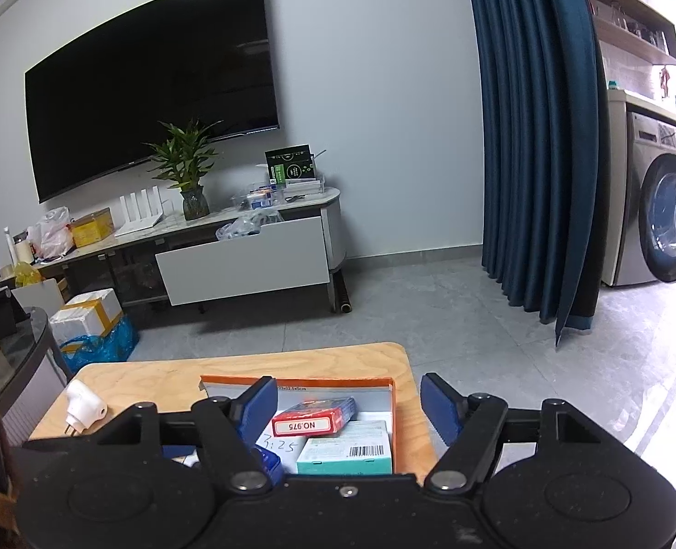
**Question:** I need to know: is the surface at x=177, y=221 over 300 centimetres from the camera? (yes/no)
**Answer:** no

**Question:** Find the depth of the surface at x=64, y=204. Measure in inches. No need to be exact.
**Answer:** About 55 inches from the camera.

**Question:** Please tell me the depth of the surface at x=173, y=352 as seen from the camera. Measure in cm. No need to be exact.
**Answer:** The camera is 122 centimetres from the surface at x=173, y=352.

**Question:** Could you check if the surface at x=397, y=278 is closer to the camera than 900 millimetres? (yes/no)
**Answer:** no

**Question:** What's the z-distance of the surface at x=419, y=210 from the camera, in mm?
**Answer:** It's 1579 millimetres away.

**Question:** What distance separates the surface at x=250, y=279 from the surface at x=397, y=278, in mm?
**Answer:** It's about 716 millimetres.

